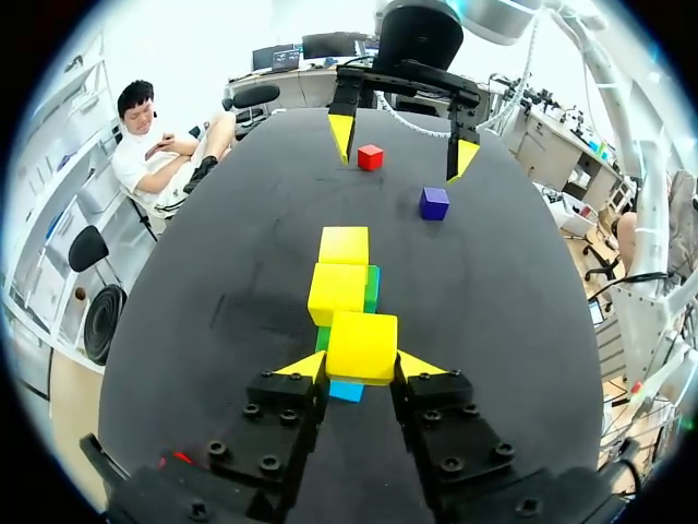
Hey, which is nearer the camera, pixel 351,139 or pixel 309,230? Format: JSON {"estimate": "pixel 351,139"}
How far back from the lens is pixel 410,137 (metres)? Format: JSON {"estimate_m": 0.443}
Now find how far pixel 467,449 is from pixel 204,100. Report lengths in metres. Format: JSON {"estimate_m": 2.791}
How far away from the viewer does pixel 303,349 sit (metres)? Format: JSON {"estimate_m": 0.192}
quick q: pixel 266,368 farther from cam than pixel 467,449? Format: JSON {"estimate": true}
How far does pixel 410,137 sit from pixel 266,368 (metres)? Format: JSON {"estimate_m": 0.501}
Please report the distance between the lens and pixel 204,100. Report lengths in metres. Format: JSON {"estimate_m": 1.477}
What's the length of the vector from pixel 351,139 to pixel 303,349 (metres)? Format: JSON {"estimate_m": 0.185}
